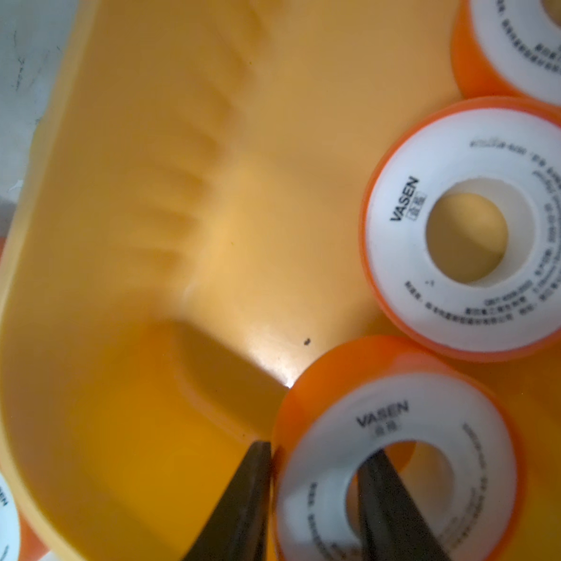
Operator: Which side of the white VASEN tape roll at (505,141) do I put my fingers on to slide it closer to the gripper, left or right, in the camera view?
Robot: right
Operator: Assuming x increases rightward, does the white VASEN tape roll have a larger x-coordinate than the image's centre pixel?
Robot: yes
